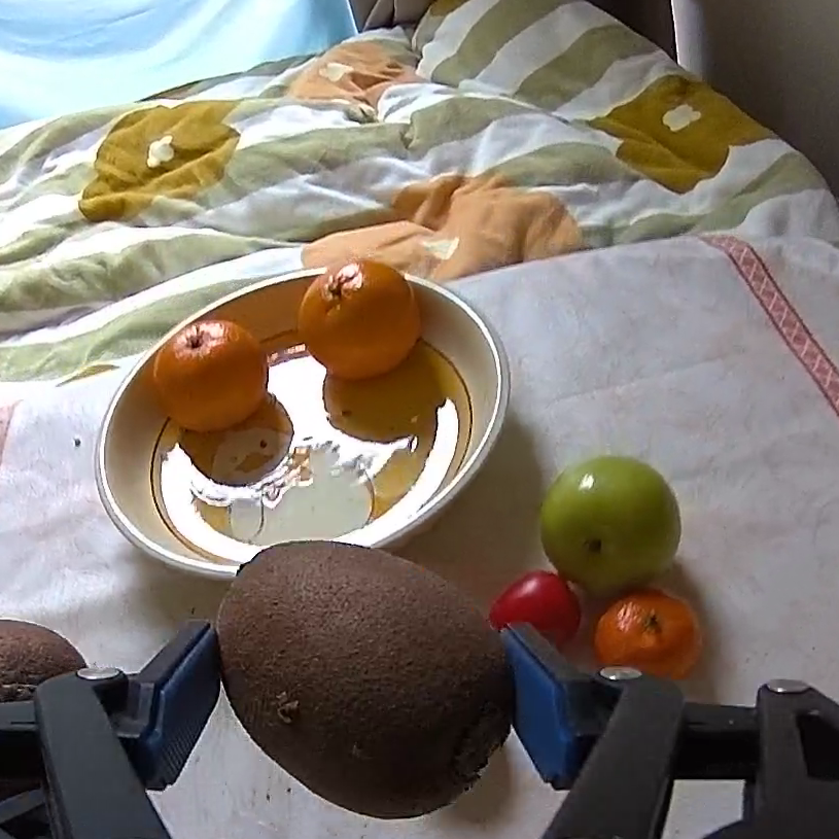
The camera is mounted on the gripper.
<question>Is the width of the plain kiwi @ (361, 670) above 5 inches? Answer yes or no.</question>
<answer>No</answer>
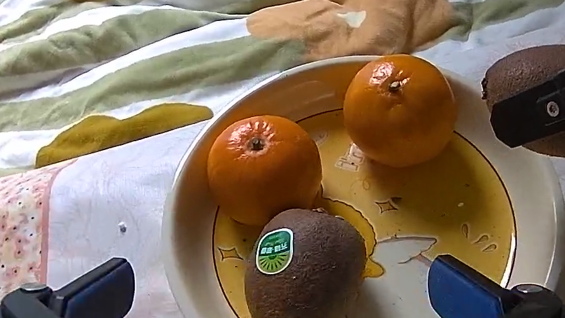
<question>Is the width of the orange fruit @ (399, 102) above 6 inches? Answer yes or no.</question>
<answer>No</answer>
